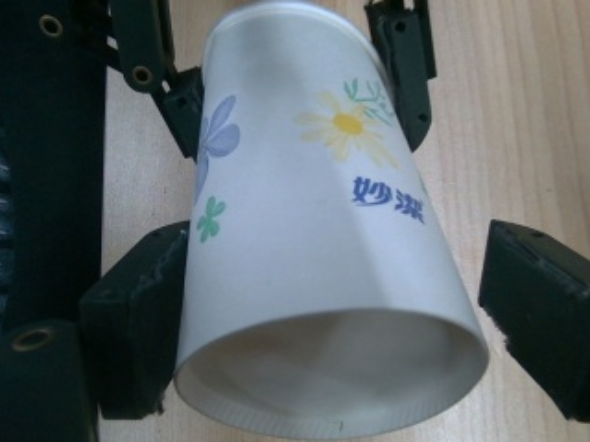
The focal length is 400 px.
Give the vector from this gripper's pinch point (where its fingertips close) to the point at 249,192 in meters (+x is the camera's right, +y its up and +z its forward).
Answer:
(-0.020, 0.012, -0.034)

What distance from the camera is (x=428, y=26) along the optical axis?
4.14 inches

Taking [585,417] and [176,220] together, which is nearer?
[585,417]

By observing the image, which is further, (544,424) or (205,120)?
(544,424)

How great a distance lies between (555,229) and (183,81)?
16.9 centimetres

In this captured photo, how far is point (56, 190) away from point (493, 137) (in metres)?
0.226

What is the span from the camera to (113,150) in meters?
0.190

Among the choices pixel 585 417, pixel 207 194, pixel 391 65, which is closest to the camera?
pixel 585 417

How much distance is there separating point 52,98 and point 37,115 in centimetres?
1.3

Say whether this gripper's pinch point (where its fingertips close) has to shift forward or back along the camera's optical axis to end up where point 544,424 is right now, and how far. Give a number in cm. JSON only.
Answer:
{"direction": "forward", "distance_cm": 5.6}

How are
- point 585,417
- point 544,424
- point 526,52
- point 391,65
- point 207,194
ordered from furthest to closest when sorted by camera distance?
point 526,52 > point 544,424 > point 391,65 > point 207,194 > point 585,417

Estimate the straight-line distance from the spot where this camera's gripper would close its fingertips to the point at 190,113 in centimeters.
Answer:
5.5

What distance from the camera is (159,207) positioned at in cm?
18.6

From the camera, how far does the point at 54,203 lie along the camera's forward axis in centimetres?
21.8

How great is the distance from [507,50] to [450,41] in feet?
0.091

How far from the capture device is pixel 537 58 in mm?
189

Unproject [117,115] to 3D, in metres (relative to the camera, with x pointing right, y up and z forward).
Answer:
(-0.085, 0.051, 0.192)

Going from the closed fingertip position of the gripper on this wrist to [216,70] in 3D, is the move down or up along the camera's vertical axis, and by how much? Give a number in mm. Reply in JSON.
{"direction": "up", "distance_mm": 46}

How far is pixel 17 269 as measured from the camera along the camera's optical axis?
21.0cm

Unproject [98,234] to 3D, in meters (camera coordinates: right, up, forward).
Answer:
(-0.105, -0.007, 0.218)

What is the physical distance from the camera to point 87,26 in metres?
0.102

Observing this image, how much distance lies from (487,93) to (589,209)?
0.071m

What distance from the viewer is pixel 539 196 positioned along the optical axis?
18.0 centimetres

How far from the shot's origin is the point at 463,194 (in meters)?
0.181

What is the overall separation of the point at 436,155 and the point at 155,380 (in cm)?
15.8

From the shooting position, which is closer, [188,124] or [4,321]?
[188,124]

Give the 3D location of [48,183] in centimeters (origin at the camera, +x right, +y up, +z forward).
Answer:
(-13.4, 2.1, 22.1)
